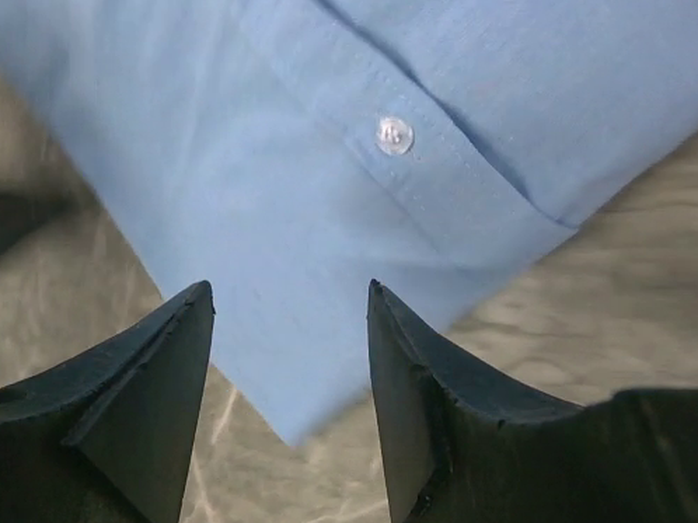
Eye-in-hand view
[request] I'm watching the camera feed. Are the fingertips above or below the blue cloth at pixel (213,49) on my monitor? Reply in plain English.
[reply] The fingertips appear below the blue cloth at pixel (213,49) in the shot.
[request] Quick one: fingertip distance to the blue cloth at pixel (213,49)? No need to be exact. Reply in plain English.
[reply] Around 0.12 metres, I'd say.
